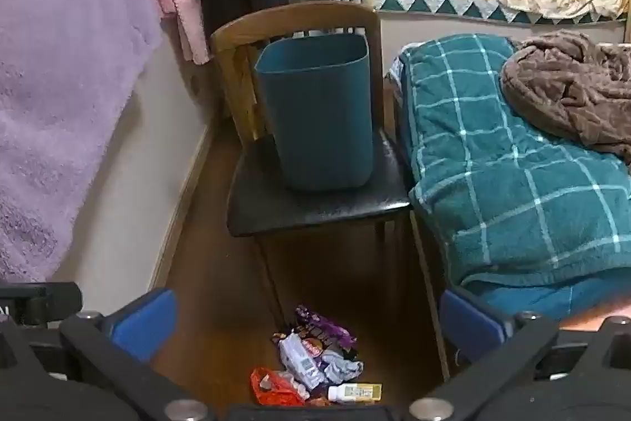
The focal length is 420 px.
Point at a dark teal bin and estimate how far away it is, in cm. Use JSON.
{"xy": [314, 79], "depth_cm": 75.3}
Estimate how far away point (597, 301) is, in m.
0.512
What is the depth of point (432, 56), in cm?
106.5
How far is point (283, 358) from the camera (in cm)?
110.1
